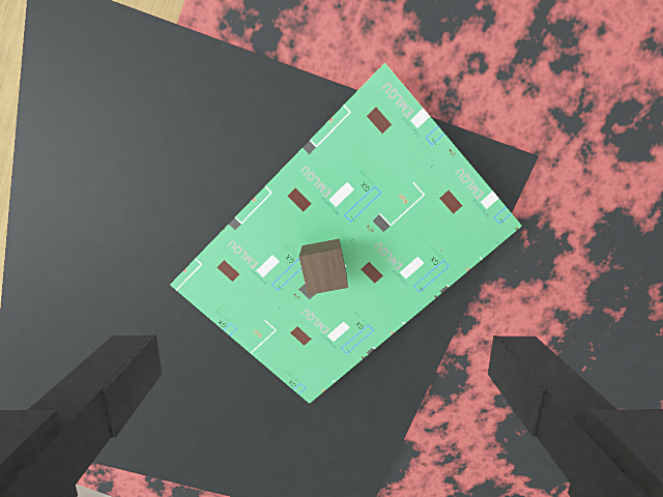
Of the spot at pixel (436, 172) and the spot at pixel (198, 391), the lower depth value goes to the spot at pixel (436, 172).
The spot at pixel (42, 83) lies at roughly 21 centimetres from the camera.
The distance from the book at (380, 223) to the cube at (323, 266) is 5 centimetres.
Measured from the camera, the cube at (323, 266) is 20 centimetres away.
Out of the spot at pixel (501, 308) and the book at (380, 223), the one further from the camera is the spot at pixel (501, 308).
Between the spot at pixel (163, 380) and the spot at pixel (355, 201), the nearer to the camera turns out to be the spot at pixel (355, 201).
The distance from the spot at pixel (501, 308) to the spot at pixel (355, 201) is 14 centimetres.
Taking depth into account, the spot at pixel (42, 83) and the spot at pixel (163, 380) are 21 centimetres apart.
